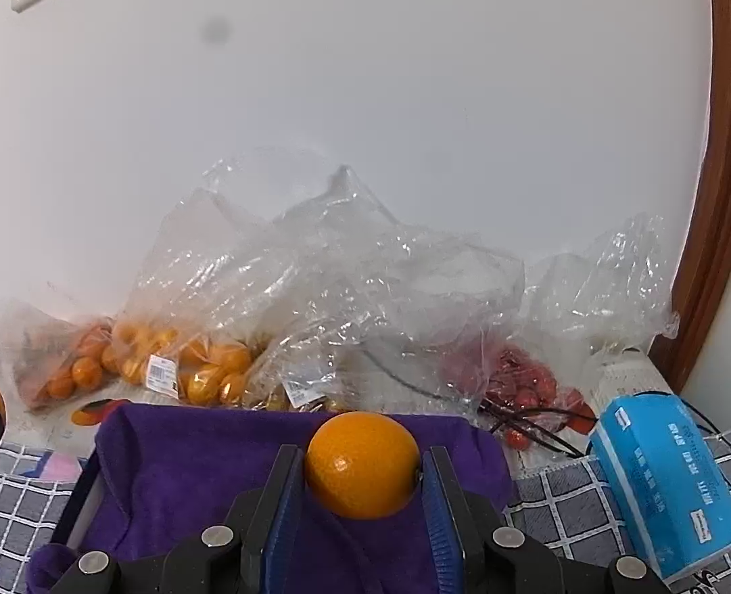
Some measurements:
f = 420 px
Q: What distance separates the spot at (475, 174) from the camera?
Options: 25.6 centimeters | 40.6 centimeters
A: 40.6 centimeters
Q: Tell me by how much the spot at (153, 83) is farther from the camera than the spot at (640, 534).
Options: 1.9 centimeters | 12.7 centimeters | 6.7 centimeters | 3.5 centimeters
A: 12.7 centimeters
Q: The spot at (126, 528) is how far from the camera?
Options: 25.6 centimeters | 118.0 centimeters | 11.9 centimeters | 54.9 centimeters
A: 25.6 centimeters
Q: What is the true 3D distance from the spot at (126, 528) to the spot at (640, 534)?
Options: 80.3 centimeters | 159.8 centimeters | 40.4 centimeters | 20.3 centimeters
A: 40.4 centimeters
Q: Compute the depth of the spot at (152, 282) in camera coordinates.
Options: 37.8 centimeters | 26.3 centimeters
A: 37.8 centimeters
